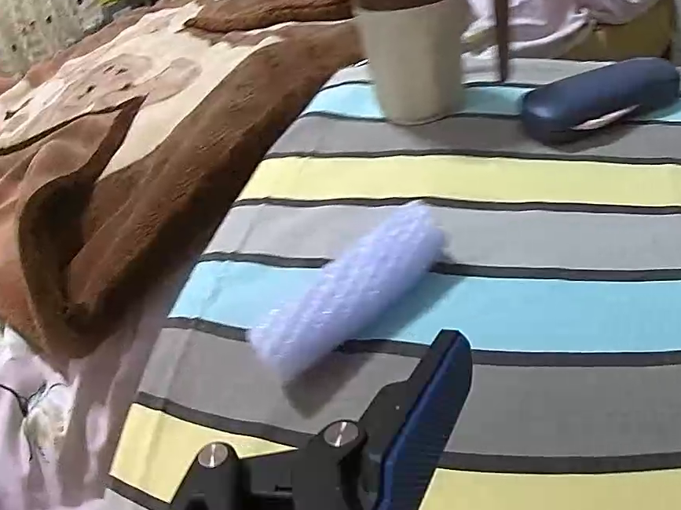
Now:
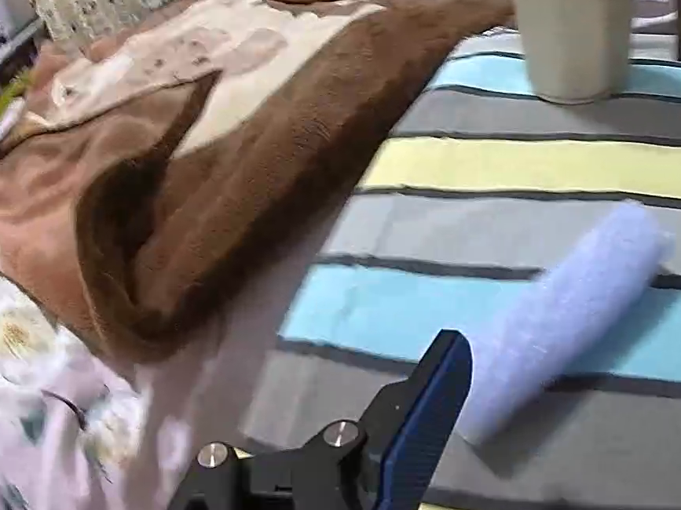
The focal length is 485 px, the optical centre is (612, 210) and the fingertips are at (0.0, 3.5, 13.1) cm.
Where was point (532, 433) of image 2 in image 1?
[327, 383]
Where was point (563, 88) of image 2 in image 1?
[404, 111]
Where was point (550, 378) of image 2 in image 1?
[337, 342]
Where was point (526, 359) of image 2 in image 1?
[314, 322]
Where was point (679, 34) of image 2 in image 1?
[505, 57]
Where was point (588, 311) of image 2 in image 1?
[367, 291]
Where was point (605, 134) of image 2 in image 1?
[429, 149]
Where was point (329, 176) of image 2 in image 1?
[218, 192]
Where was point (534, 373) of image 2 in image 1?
[324, 337]
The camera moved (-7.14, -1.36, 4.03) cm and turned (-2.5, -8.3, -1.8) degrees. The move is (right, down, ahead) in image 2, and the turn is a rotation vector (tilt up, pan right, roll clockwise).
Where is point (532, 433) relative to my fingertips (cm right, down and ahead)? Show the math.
In image 1: (327, 383)
Lens distortion: too large to triangulate
Depth by eye ≈ 15.6 cm
Right of the camera ≈ -2.8 cm
Down from the camera ≈ 7.9 cm
From the fingertips = (right, down, depth) - fingertips = (-2.8, 7.9, 15.6) - (0.0, 3.5, 13.1) = (-2.8, 4.4, 2.5) cm
If I closed now, would that point be between the fingertips? no
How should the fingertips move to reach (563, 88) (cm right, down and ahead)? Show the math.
In image 1: (404, 111)
Lens distortion: too large to triangulate
Depth by eye ≈ 30.6 cm
Right of the camera ≈ -3.1 cm
Down from the camera ≈ -7.9 cm
From the fingertips = (right, down, depth) - fingertips = (-3.1, -7.9, 30.6) - (0.0, 3.5, 13.1) = (-3.1, -11.4, 17.5) cm
If I closed now, would that point be between the fingertips? no
